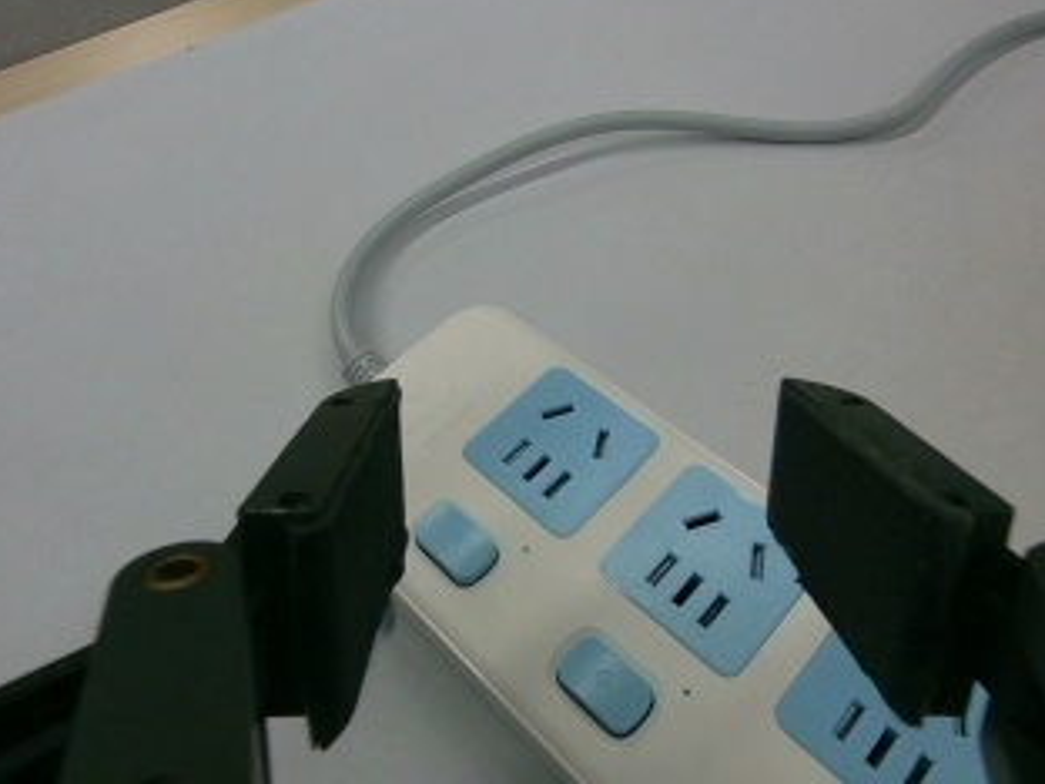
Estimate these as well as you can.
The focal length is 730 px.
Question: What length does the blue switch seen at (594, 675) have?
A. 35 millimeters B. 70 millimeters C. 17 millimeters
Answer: C.

